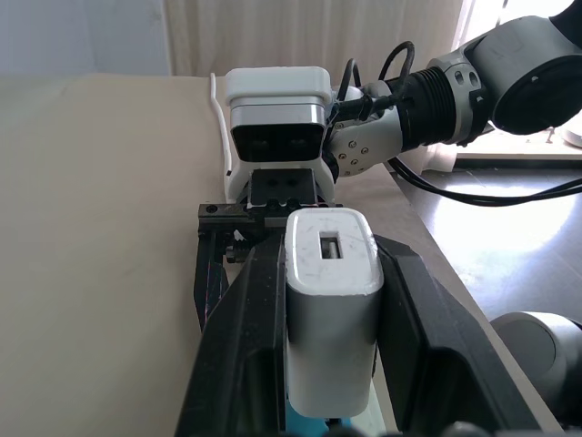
I'd like to know which is nearer the camera: the spot at (303, 266) or the spot at (260, 151).
=> Pretty sure it's the spot at (303, 266).
Say the depth of the spot at (513, 28).
=> 25.0 centimeters, roughly.
So is the spot at (345, 269) further from the camera than 4 centimeters, would you say? True or false?
=> True
Tell me how far it is between the spot at (508, 259) and the spot at (482, 119).
=> Close to 135.3 centimeters.
Which of the spot at (476, 198) or the spot at (508, 259) is the shorter distance from the camera?
=> Pretty sure it's the spot at (476, 198).
How far is the spot at (345, 269) located from the spot at (513, 28)?
=> Best guess: 26.6 centimeters.
